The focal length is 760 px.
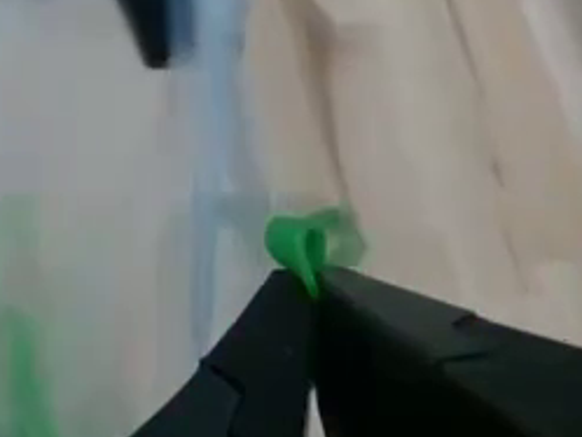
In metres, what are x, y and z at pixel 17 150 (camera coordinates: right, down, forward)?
(-0.102, -0.025, 0.274)

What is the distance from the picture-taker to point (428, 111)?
0.354m

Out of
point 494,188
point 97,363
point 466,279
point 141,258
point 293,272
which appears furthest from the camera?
point 494,188

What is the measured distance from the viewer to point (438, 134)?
0.350 metres

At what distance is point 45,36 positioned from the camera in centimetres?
29.7

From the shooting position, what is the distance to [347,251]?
0.308 metres

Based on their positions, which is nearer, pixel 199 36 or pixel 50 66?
pixel 199 36

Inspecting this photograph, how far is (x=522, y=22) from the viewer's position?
404mm

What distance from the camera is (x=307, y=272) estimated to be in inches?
3.85

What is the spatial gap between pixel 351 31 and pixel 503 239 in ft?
0.387

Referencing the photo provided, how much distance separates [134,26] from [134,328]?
0.176 meters

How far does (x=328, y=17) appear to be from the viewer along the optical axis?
14.05 inches

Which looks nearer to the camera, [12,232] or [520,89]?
[12,232]

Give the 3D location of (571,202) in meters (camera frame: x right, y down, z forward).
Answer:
(0.129, -0.008, 0.362)

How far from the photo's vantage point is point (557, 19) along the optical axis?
415 mm

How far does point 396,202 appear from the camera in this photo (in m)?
0.326

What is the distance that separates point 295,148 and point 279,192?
24mm

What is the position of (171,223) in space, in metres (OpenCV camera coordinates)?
(-0.045, 0.001, 0.285)

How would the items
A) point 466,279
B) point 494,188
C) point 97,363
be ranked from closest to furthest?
point 97,363 → point 466,279 → point 494,188

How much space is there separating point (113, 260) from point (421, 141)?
152 mm

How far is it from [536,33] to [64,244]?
0.273m

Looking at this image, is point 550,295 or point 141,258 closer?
point 141,258
